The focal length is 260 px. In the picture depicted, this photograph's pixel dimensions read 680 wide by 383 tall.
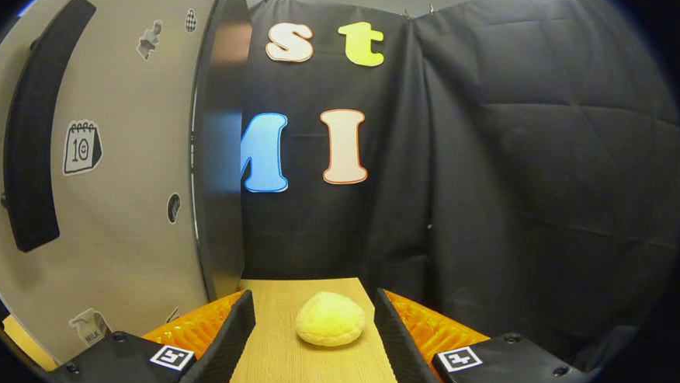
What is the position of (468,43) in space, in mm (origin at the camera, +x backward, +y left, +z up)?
(-674, -499, 622)

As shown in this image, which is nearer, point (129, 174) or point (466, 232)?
point (129, 174)

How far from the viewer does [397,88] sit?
2.934 ft

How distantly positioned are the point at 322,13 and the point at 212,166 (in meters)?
0.98

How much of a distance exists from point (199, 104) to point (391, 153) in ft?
2.36

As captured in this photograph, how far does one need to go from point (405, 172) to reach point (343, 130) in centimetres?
28.3

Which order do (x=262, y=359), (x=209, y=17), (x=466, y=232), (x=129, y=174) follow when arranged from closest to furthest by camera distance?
1. (x=129, y=174)
2. (x=209, y=17)
3. (x=262, y=359)
4. (x=466, y=232)

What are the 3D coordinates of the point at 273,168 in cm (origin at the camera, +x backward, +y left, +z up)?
(-78.2, 21.6, 8.7)

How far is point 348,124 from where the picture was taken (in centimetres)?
85.6

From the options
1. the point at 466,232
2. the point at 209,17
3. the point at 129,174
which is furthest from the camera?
the point at 466,232

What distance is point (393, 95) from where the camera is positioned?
0.89 meters

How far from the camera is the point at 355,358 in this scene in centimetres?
42.7

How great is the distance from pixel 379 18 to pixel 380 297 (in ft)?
4.09

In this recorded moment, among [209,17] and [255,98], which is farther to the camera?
[255,98]

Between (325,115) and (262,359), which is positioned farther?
(325,115)

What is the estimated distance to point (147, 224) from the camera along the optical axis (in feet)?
0.63

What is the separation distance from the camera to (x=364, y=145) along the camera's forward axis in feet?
2.87

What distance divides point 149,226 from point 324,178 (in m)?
0.67

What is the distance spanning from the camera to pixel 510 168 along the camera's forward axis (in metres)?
0.61

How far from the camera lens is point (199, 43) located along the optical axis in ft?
0.86

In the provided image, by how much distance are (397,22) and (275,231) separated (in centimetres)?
118.2

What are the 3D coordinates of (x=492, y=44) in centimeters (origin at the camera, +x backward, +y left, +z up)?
(-59.8, -55.6, 57.9)

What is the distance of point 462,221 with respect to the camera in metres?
0.74
